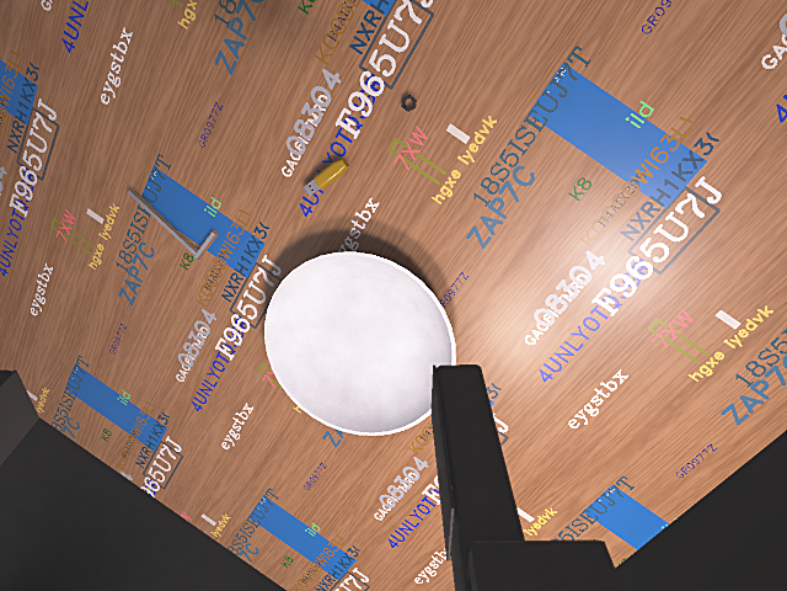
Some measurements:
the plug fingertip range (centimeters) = 26.8
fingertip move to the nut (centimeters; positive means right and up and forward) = (+5.5, +2.7, +27.2)
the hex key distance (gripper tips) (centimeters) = 33.9
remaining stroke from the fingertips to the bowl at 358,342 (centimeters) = 24.3
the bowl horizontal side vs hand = right
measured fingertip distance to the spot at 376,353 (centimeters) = 29.2
